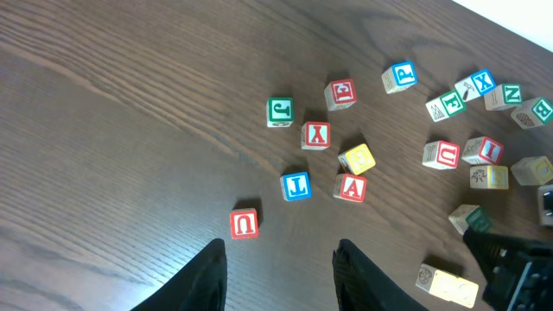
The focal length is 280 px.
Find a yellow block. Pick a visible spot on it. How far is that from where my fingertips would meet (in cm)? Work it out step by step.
Where the fingertips would meet: at (275, 255), depth ~ 9.5 cm
Yellow block: at (361, 162), depth ~ 34.4 cm
Ahead = object depth - fingertip depth = 34.4 - 9.5 = 24.9 cm
Right of the fingertips ~ 10.2 cm
Down from the fingertips ~ -2.5 cm
Total distance = sqrt(ahead**2 + right**2 + down**2) = sqrt(24.9**2 + 10.2**2 + (-2.5)**2) = 27.0 cm
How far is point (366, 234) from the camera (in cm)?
36.6
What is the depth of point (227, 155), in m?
0.357
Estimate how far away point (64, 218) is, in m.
0.327
